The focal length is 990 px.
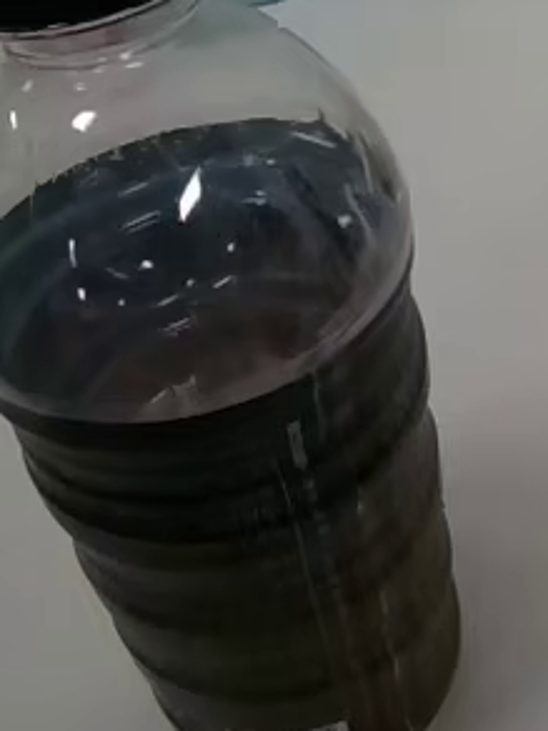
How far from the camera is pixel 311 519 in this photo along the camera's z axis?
0.143 meters

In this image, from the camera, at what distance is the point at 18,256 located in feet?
0.402

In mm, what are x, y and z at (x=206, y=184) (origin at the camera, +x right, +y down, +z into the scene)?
(-8, -22, 119)

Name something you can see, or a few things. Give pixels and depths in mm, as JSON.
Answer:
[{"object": "bottle", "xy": [206, 376], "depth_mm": 122}]

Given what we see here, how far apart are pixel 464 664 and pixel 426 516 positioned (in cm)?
6.5

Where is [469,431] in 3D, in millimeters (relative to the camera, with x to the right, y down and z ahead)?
(53, 18, 266)

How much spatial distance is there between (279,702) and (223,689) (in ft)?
0.033

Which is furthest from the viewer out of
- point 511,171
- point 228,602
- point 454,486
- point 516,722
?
point 511,171

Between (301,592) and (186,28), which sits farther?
(301,592)

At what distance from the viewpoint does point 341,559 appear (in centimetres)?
15.2

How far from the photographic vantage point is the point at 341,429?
13.6cm

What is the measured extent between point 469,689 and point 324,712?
0.049 metres

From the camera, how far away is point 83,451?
13.2 cm

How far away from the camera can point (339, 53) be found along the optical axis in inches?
17.09

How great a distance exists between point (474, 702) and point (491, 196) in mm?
187

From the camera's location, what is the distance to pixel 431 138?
1.223 ft

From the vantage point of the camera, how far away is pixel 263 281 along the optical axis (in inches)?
4.75

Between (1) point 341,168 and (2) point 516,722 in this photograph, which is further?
(2) point 516,722
